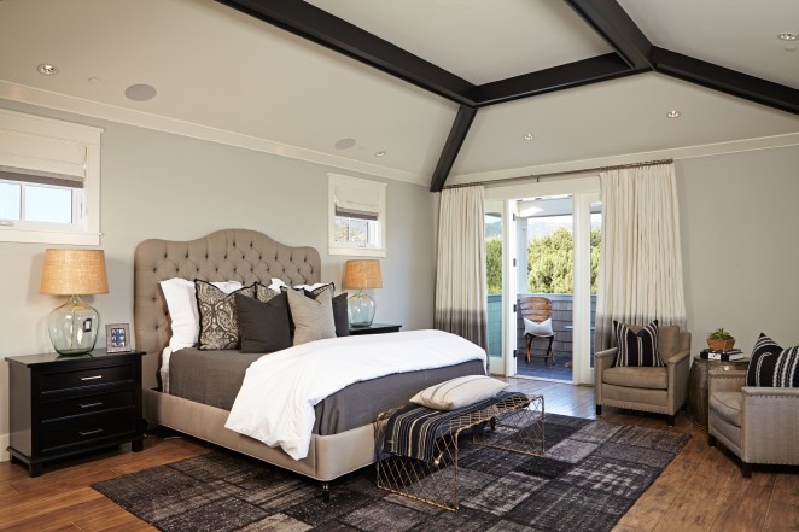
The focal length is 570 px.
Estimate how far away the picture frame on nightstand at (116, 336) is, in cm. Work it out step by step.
Endpoints: (118, 323), (118, 352)
Physical size ≈ 20.8 cm
Size in the image = 352 - 323 = 29 px
Distance from the camera = focal length × physical size / size in the image = 570 × 20.8 / 29 = 408.8 cm
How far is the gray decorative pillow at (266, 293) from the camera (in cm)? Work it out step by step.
Endpoints: (253, 284), (280, 293)
Physical size ≈ 23.1 cm
Size in the image = √((280 - 253)² + (293 - 284)²) = 28 px
Distance from the camera = focal length × physical size / size in the image = 570 × 23.1 / 28 = 470.2 cm
